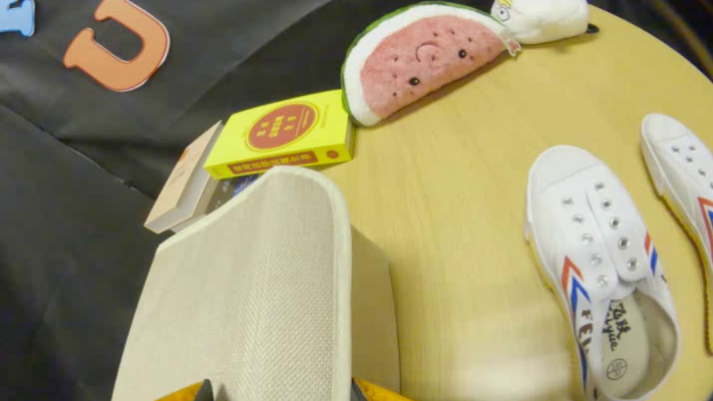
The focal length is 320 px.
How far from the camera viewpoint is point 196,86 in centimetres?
71.2

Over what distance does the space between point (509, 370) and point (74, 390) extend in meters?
1.111

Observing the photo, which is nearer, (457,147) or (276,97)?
(457,147)

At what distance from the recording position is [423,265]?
30.6 cm

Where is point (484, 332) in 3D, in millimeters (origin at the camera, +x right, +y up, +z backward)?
(108, -114, -222)

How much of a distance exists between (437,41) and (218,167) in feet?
1.405

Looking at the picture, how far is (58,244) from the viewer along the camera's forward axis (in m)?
0.631

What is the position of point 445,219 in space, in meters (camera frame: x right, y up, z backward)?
(0.093, -0.021, -0.327)

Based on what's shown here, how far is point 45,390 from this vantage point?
418 millimetres

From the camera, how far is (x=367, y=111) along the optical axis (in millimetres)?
472

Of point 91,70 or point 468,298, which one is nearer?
point 468,298

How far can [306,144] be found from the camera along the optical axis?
481mm

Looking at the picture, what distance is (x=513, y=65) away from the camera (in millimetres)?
410

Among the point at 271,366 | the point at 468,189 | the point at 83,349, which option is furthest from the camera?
the point at 83,349

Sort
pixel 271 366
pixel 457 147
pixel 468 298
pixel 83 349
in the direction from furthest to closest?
1. pixel 83 349
2. pixel 457 147
3. pixel 468 298
4. pixel 271 366

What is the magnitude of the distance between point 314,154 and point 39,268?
88.1cm

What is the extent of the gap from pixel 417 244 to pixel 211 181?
0.405m

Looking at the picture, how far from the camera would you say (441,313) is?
0.257 m

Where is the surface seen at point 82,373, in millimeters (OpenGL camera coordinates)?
(-796, -580, -550)

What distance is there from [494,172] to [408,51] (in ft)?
0.738

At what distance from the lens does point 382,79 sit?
429 millimetres

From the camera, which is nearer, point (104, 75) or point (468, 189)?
point (468, 189)

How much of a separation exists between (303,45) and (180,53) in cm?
31.0
